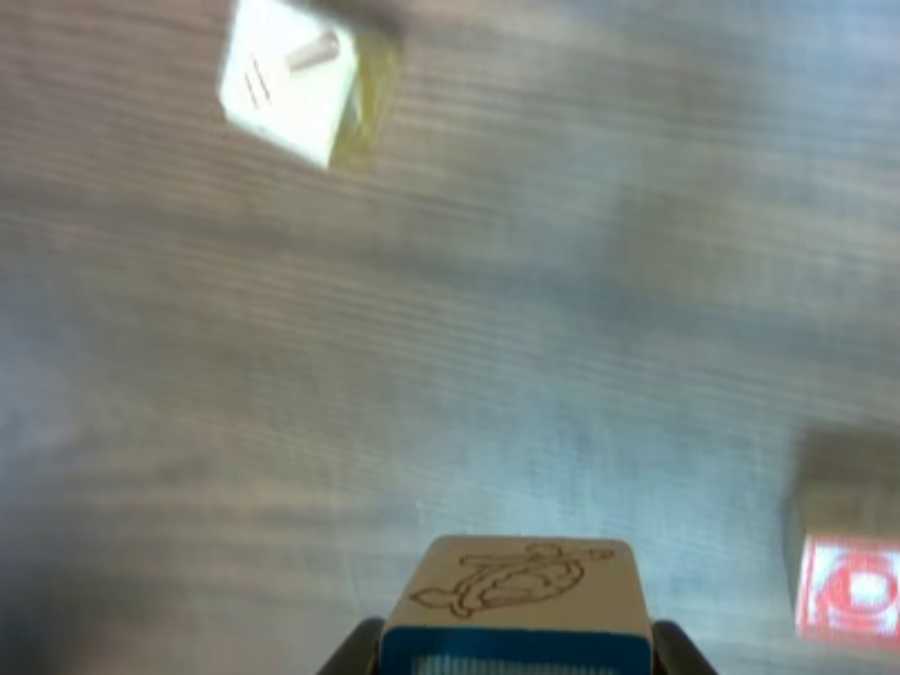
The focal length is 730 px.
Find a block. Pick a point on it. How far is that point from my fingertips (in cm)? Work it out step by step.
Where the fingertips would meet: pixel (513, 663), depth ≈ 9.5 cm
Block: pixel (517, 656), depth ≈ 7.9 cm
Forward = object depth − fingertip depth = 7.9 − 9.5 = -1.6 cm
Right of the fingertips ≈ 0.1 cm
Down from the fingertips ≈ -0.7 cm
Distance = √(forward² + right² + down²) = √((-1.6)² + 0.1² + (-0.7)²) = 1.7 cm
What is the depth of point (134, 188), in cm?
22.7
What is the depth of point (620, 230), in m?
0.198
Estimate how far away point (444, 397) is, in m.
0.230
